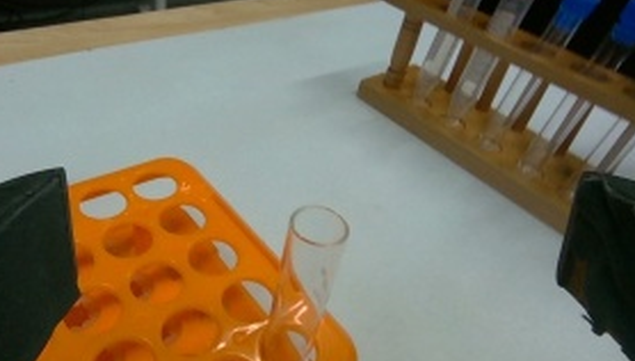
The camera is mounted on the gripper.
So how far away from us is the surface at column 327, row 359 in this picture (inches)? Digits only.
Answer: 6.2
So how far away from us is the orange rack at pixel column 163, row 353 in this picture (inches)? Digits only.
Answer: 5.8
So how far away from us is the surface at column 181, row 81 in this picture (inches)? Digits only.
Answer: 14.2
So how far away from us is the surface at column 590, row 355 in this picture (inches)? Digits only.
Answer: 9.6
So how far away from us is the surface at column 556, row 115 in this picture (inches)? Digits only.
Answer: 12.1
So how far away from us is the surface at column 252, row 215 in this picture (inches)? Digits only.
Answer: 10.6
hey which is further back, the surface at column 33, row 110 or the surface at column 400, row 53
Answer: surface at column 400, row 53
